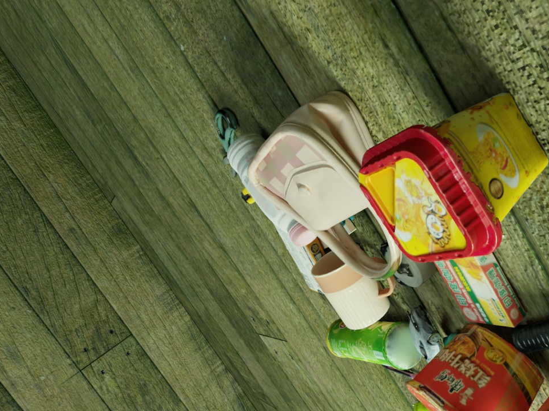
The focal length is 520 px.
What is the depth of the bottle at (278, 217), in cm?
78.6
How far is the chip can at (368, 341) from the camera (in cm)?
87.3
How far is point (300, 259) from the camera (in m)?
0.85
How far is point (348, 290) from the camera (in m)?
0.75
